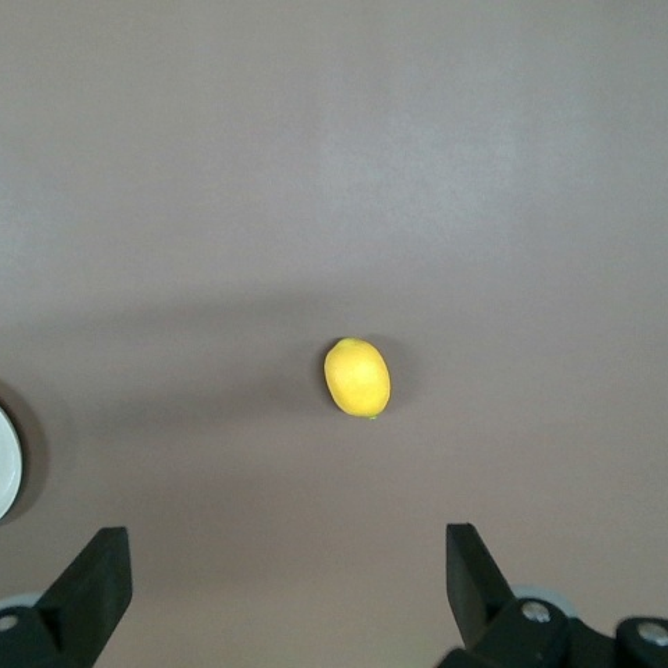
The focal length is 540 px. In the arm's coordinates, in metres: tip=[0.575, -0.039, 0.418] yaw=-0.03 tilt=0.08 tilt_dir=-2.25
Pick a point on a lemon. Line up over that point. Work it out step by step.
Lemon: at (356, 375)
Where the gripper would land: (328, 322)
Offset right in the picture ≈ 0.029 m
Offset up in the picture ≈ -0.045 m
Picture right, in the arm's axes = (cos(yaw), sin(yaw)) = (cos(-0.03), sin(-0.03)) = (1.000, -0.030)
Picture up, in the arm's axes = (-sin(yaw), cos(yaw)) = (0.030, 1.000)
Move = offset right × picture right + offset up × picture up = 0.029 × (1.000, -0.030) + (-0.045) × (0.030, 1.000) = (0.028, -0.046) m
Target = tip + move = (0.575, -0.039) + (0.028, -0.046) = (0.603, -0.085) m
Length of the move = √(0.028² + (-0.046)²) = 0.054 m
Already lined up (within 0.02 m)? 0.054 ≥ 0.02, so no
